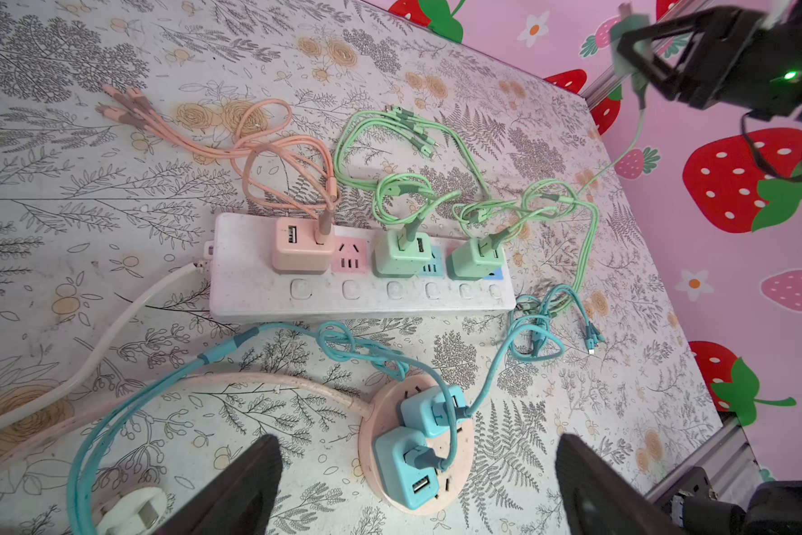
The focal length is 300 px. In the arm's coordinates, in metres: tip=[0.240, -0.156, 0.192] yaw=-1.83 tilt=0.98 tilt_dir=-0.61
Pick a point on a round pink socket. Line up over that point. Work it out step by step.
Round pink socket: pixel (368, 446)
Where the gripper would land: (313, 438)
Gap right in the image ≈ 0.038 m
Gap up in the image ≈ -0.006 m
Image right, in the arm's axes = (cos(yaw), sin(yaw)) = (cos(-1.83), sin(-1.83)) = (-0.256, -0.967)
Image up, in the arm's axes = (-sin(yaw), cos(yaw)) = (0.967, -0.256)
Move = gap right · image right + gap up · image up = 0.038 · (-0.256, -0.967) + (-0.006) · (0.967, -0.256) = (-0.016, -0.035) m
Target = tip + move = (0.240, -0.156) + (-0.016, -0.035) = (0.224, -0.191) m
Distance to move = √((-0.016)² + (-0.035)²) = 0.038 m
Already lined up (within 0.02 m)? 0.038 ≥ 0.02, so no
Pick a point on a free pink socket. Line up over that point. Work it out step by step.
Free pink socket: pixel (349, 256)
Where the gripper would land: (313, 438)
Gap right in the image ≈ 0.007 m
Gap up in the image ≈ 0.138 m
Image right, in the arm's axes = (cos(yaw), sin(yaw)) = (cos(-1.83), sin(-1.83)) = (-0.256, -0.967)
Image up, in the arm's axes = (-sin(yaw), cos(yaw)) = (0.967, -0.256)
Move = gap right · image right + gap up · image up = 0.007 · (-0.256, -0.967) + 0.138 · (0.967, -0.256) = (0.132, -0.042) m
Target = tip + move = (0.240, -0.156) + (0.132, -0.042) = (0.372, -0.198) m
Distance to move = √(0.132² + (-0.042)²) = 0.139 m
Already lined up (within 0.02 m)? 0.139 ≥ 0.02, so no
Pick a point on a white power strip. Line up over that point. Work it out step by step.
White power strip: pixel (357, 296)
Where the gripper would land: (313, 438)
Gap right in the image ≈ 0.018 m
Gap up in the image ≈ 0.105 m
Image right, in the arm's axes = (cos(yaw), sin(yaw)) = (cos(-1.83), sin(-1.83)) = (-0.256, -0.967)
Image up, in the arm's axes = (-sin(yaw), cos(yaw)) = (0.967, -0.256)
Move = gap right · image right + gap up · image up = 0.018 · (-0.256, -0.967) + 0.105 · (0.967, -0.256) = (0.097, -0.044) m
Target = tip + move = (0.240, -0.156) + (0.097, -0.044) = (0.337, -0.200) m
Distance to move = √(0.097² + (-0.044)²) = 0.107 m
Already lined up (within 0.02 m)? 0.107 ≥ 0.02, so no
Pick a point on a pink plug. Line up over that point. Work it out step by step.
Pink plug: pixel (298, 248)
Where the gripper would land: (313, 438)
Gap right in the image ≈ -0.038 m
Gap up in the image ≈ 0.112 m
Image right, in the arm's axes = (cos(yaw), sin(yaw)) = (cos(-1.83), sin(-1.83)) = (-0.256, -0.967)
Image up, in the arm's axes = (-sin(yaw), cos(yaw)) = (0.967, -0.256)
Move = gap right · image right + gap up · image up = -0.038 · (-0.256, -0.967) + 0.112 · (0.967, -0.256) = (0.118, 0.008) m
Target = tip + move = (0.240, -0.156) + (0.118, 0.008) = (0.358, -0.148) m
Distance to move = √(0.118² + 0.008²) = 0.118 m
Already lined up (within 0.02 m)? 0.118 ≥ 0.02, so no
